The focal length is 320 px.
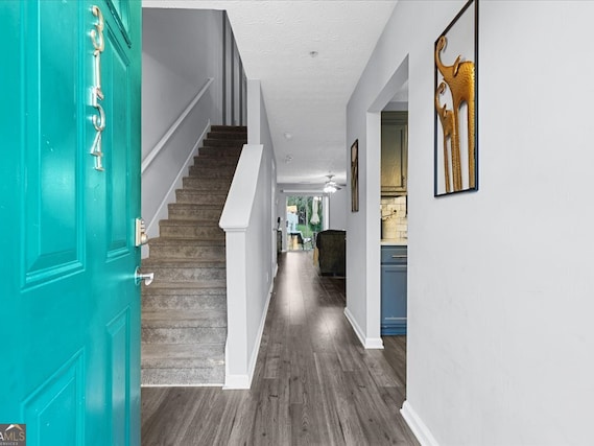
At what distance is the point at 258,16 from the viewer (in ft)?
6.96

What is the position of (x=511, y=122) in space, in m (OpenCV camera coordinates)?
(0.67, -0.32, 1.01)

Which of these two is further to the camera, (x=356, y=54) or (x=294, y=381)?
(x=356, y=54)

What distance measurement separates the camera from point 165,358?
2.17 meters

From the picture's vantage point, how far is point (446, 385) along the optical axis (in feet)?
4.62

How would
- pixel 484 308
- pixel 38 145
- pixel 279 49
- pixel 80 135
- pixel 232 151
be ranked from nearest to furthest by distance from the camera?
pixel 38 145
pixel 80 135
pixel 484 308
pixel 279 49
pixel 232 151

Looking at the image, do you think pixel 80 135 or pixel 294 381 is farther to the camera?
pixel 294 381

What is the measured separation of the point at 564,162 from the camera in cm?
82

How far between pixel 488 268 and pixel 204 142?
454cm

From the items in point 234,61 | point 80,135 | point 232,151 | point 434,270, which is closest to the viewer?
point 80,135

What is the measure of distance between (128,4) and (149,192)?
2.41 meters

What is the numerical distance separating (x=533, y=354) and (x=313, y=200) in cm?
1241

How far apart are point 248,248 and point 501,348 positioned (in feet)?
5.39

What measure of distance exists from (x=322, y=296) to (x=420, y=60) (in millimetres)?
3713

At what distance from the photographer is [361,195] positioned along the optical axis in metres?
2.99

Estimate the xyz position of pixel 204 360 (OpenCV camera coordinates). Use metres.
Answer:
(-0.64, 0.94, 2.17)

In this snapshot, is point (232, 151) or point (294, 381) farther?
point (232, 151)

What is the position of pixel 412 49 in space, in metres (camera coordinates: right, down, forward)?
(0.64, -0.97, 1.78)

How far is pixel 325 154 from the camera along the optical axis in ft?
21.2

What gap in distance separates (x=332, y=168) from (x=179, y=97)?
469cm

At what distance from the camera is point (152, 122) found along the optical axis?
11.0 feet

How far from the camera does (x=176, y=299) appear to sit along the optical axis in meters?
2.55

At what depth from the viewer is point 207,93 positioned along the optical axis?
5.27 metres
